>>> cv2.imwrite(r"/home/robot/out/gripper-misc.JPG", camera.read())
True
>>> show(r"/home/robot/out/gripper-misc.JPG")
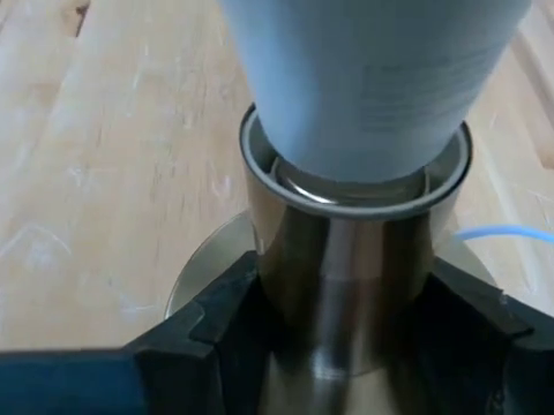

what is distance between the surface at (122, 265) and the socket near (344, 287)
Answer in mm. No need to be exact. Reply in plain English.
The distance separating the surface at (122, 265) and the socket near (344, 287) is roughly 140mm.

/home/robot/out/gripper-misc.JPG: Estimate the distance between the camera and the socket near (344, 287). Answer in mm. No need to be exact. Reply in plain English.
From the look of it, the socket near (344, 287) is 68mm from the camera.

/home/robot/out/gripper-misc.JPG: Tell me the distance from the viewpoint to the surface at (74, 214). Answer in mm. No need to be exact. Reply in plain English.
The camera's distance to the surface at (74, 214) comes out to 189mm.

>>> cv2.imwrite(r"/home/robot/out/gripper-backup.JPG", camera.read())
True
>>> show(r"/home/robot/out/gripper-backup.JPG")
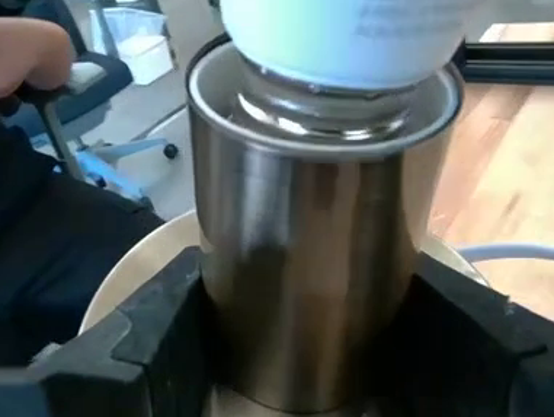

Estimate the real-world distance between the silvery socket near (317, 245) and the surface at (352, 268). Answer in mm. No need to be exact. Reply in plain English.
The surface at (352, 268) lies at a distance from the silvery socket near (317, 245) of about 7mm.

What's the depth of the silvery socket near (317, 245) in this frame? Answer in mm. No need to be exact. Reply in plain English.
Measured from the camera, the silvery socket near (317, 245) is 66mm away.

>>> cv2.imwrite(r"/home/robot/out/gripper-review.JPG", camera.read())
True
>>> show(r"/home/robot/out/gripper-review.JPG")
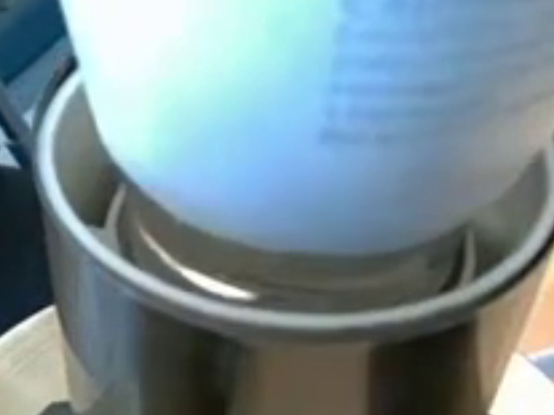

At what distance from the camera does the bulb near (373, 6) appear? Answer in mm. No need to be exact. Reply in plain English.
The bulb near (373, 6) is at a depth of 45mm.

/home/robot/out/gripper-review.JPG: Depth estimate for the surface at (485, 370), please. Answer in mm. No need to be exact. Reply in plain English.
Looking through the camera, the surface at (485, 370) is about 66mm away.

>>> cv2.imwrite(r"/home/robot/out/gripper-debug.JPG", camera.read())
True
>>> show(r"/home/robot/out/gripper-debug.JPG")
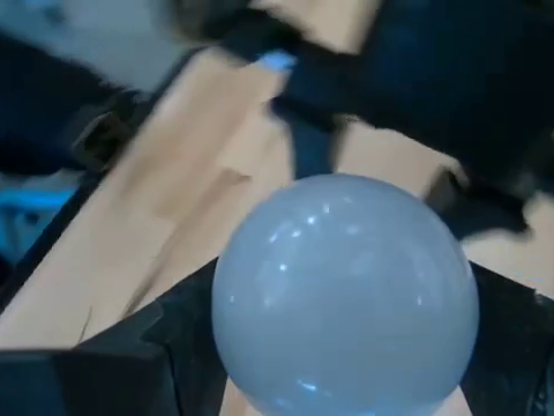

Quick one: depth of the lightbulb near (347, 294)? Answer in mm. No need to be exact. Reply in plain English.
The lightbulb near (347, 294) lies at roughly 70mm from the camera.

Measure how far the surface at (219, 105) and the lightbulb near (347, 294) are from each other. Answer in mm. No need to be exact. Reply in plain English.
Straight-line distance, the surface at (219, 105) to the lightbulb near (347, 294): 362mm.

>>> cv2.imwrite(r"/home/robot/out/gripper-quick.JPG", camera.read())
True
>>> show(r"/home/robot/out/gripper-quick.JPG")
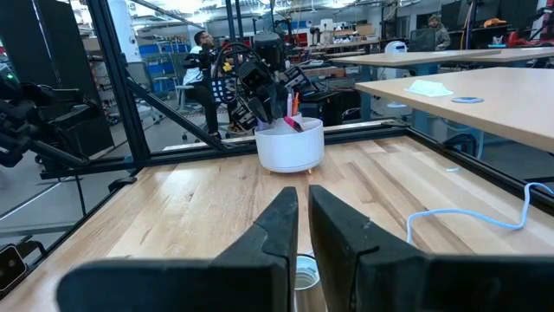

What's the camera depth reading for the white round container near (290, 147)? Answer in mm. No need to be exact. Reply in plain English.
In camera coordinates, the white round container near (290, 147) has a depth of 563mm.

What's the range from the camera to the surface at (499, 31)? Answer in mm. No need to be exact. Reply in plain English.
Seen from the camera, the surface at (499, 31) lies at a depth of 3225mm.

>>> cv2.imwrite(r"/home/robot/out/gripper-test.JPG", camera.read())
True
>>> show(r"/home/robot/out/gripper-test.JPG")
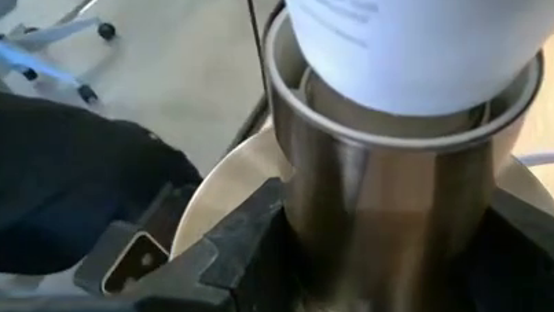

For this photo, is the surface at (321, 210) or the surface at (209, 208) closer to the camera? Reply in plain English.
Out of the surface at (321, 210) and the surface at (209, 208), closest to the camera is the surface at (321, 210).

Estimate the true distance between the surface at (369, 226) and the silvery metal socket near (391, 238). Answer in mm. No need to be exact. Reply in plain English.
The Euclidean distance from the surface at (369, 226) to the silvery metal socket near (391, 238) measures 4mm.

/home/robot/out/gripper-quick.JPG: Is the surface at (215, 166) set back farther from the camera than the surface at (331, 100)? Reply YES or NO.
NO

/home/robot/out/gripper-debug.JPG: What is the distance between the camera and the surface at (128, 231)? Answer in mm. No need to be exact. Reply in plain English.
Relative to the camera, the surface at (128, 231) sits at a depth of 358mm.

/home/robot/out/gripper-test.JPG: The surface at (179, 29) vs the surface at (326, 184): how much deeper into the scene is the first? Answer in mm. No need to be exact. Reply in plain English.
The additional distance from the camera to the surface at (179, 29), beyond the surface at (326, 184), is 1595mm.

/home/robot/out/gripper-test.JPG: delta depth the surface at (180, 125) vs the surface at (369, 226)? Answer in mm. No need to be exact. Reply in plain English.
Compared with the surface at (369, 226), the surface at (180, 125) is farther from the lens by 1261mm.

